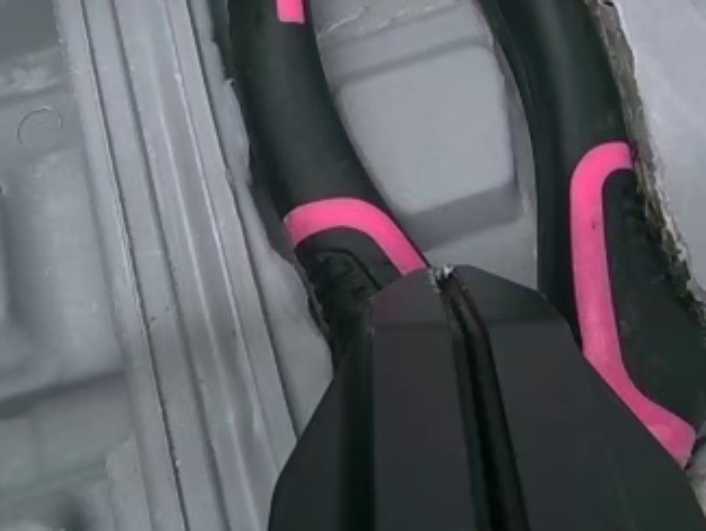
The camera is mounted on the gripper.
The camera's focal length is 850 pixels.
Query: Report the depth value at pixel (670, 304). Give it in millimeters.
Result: 109 mm.
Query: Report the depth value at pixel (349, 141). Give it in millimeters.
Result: 124 mm.
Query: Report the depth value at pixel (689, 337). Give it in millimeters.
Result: 107 mm.
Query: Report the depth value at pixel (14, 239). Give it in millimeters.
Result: 134 mm.
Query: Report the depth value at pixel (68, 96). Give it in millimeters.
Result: 143 mm.
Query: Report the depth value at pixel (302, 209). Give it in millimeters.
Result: 116 mm.
